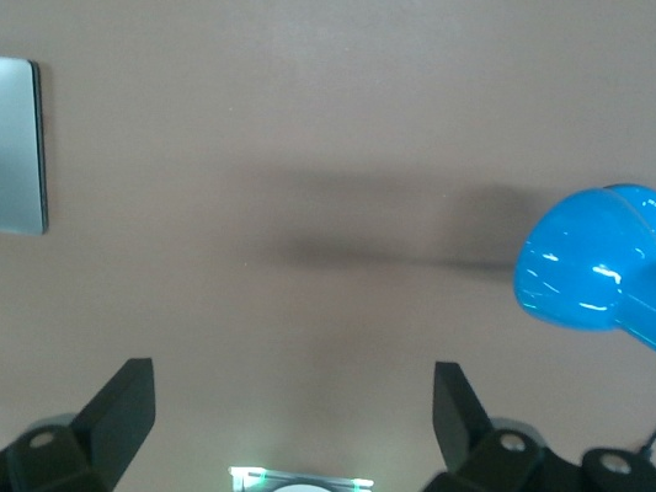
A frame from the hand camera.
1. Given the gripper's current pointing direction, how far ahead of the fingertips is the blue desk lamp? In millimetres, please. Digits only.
151
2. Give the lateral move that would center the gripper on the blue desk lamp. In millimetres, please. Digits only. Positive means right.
194
